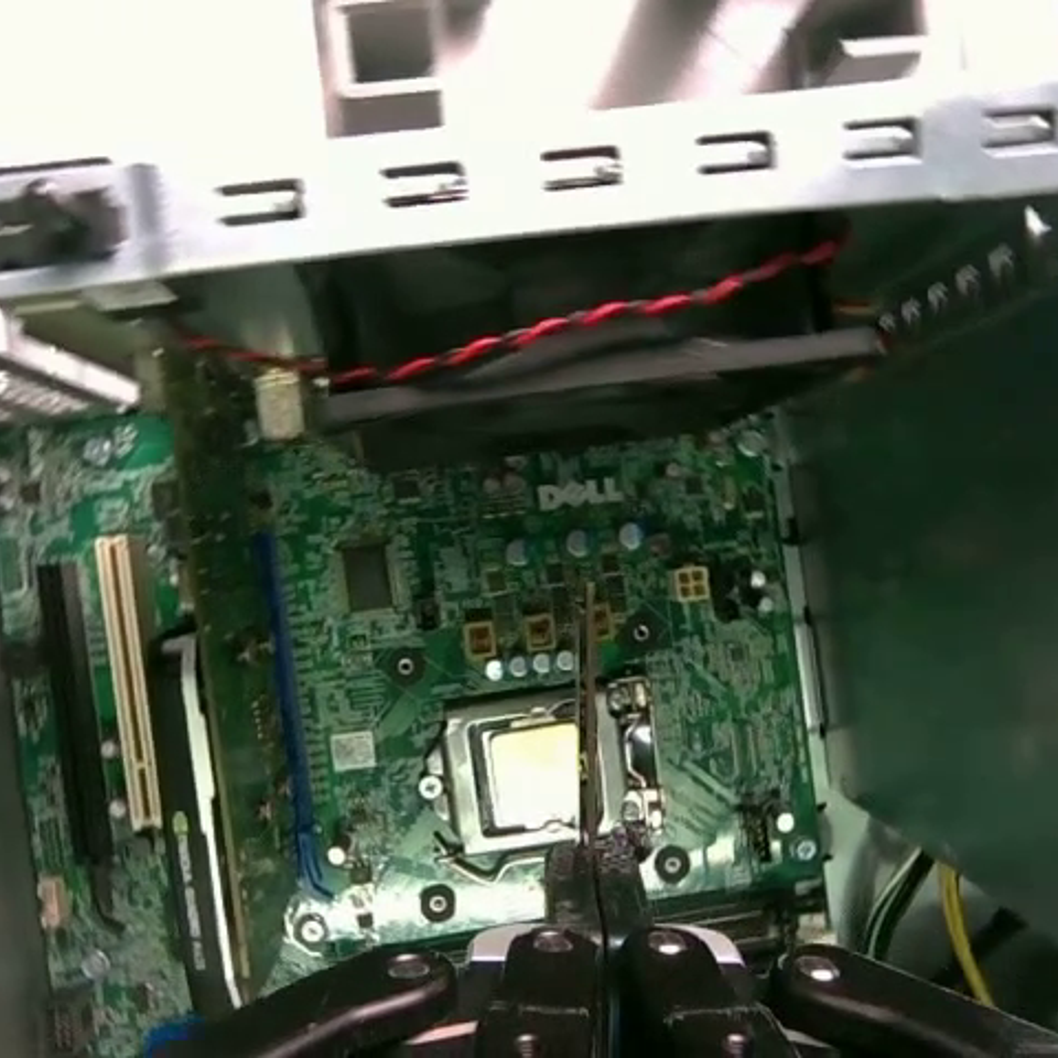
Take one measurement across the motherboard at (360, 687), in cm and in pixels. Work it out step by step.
Actual span: about 24.3 cm
Opposite edges: (18, 732), (792, 631)
Apparent span = sqrt((792 - 18)^2 + (732 - 631)^2) = 781 px
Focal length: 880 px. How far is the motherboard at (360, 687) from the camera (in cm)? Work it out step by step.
Depth = focal length * actual span / apparent span = 880 * 24.3 / 781 = 27.4 cm
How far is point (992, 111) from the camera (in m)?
0.126
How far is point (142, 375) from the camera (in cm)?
20.1
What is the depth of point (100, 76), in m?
0.282
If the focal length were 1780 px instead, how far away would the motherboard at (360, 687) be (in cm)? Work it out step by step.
Depth = focal length * actual span / apparent span = 1780 * 24.3 / 781 = 55.4 cm
